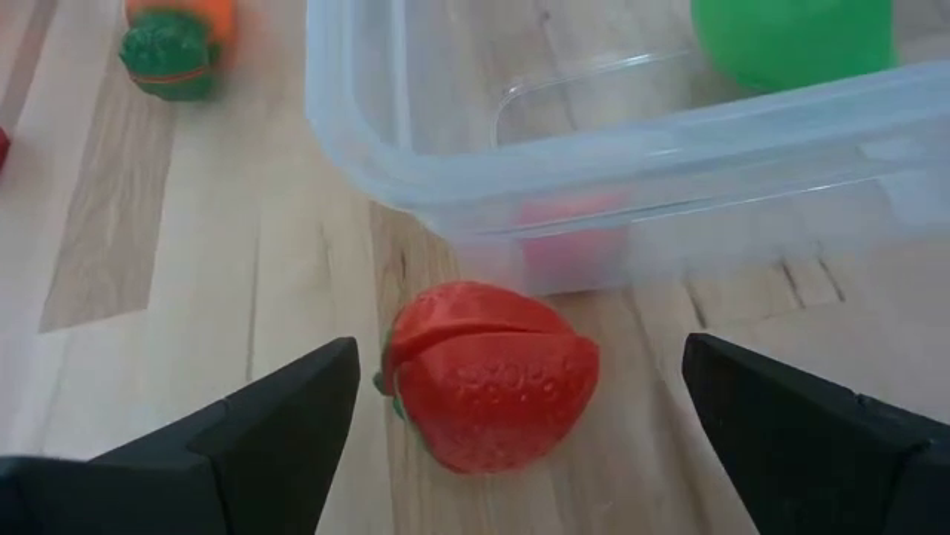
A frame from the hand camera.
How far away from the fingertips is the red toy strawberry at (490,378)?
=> 1.3 cm
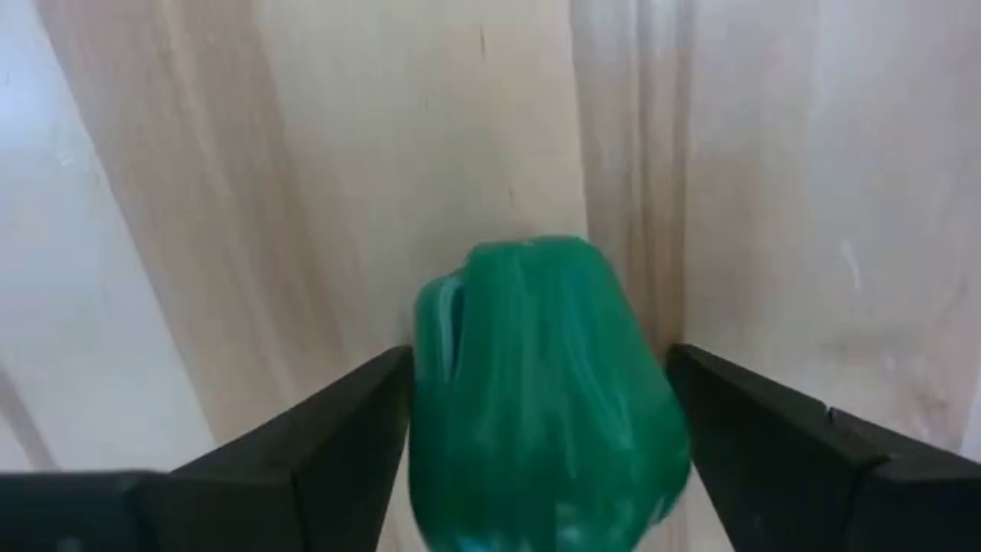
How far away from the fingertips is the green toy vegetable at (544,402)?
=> 2.9 cm
